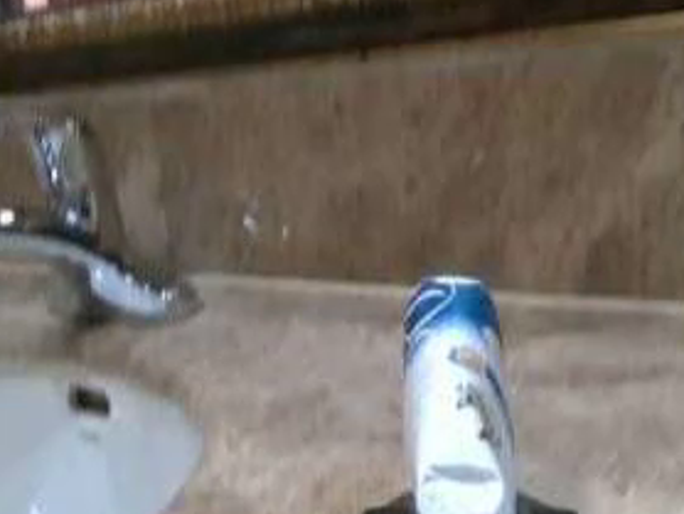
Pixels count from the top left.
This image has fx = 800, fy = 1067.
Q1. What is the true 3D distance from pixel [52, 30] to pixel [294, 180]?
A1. Looks like 239 millimetres.

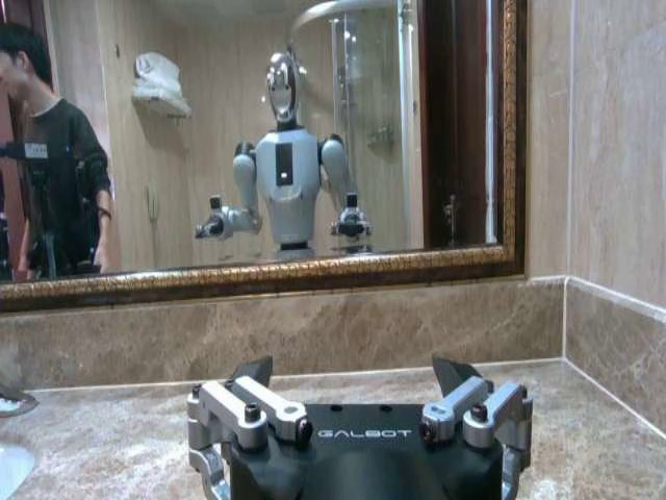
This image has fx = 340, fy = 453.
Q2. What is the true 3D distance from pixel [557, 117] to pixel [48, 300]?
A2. Looks like 1031 millimetres.

